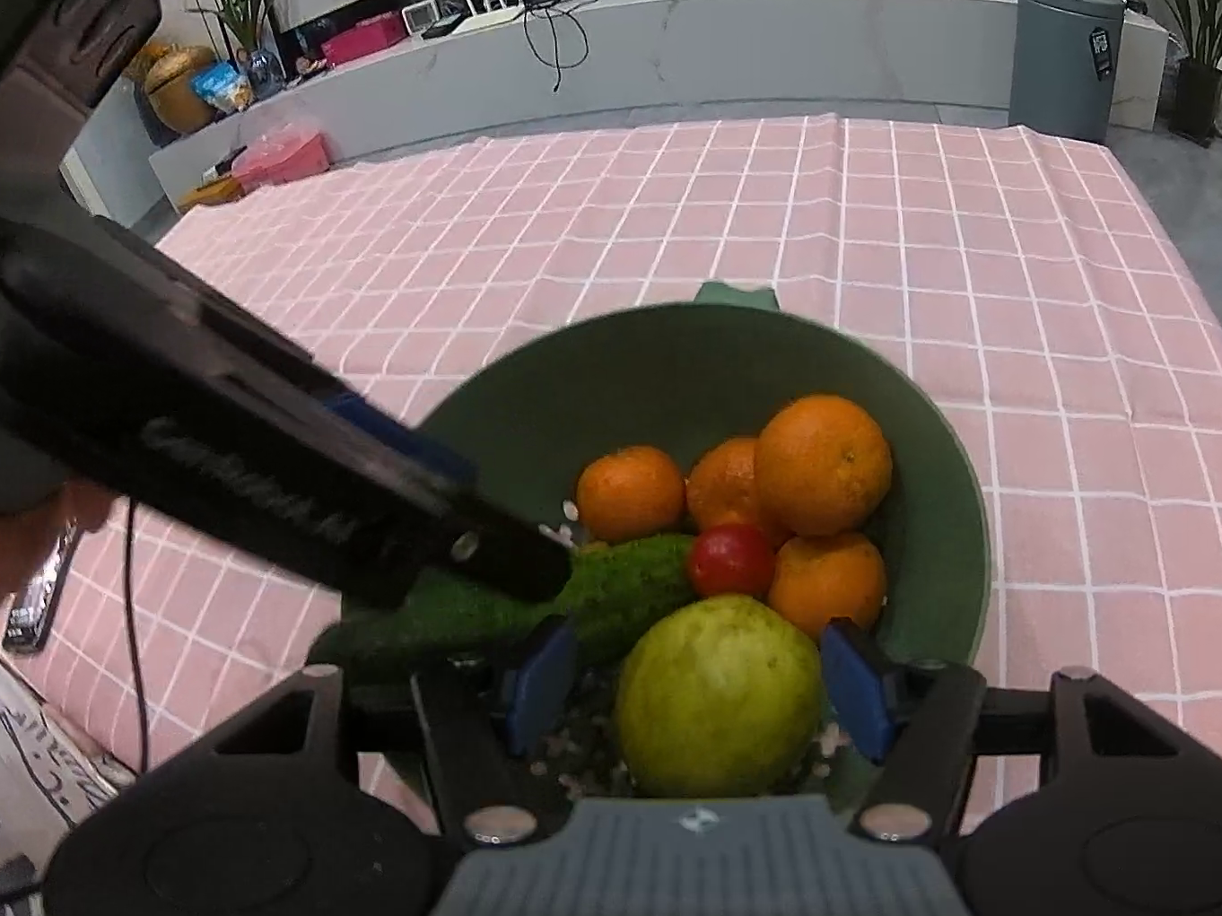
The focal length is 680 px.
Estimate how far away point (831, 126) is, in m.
0.505
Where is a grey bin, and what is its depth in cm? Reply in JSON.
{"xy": [1070, 21], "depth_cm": 98.7}
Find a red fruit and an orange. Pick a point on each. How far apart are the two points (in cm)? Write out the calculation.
Red fruit: pixel (732, 561), depth ≈ 21.7 cm
Orange: pixel (822, 459), depth ≈ 20.7 cm
Offset in the image plane ≈ 4.3 cm
Depth offset = 21.7 − 20.7 = 1.0 cm
Total distance = √(offset in the image plane² + depth offset²) = √(4.3² + 1.0²) = 4.4 cm
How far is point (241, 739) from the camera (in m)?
0.063
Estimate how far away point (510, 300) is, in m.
0.407
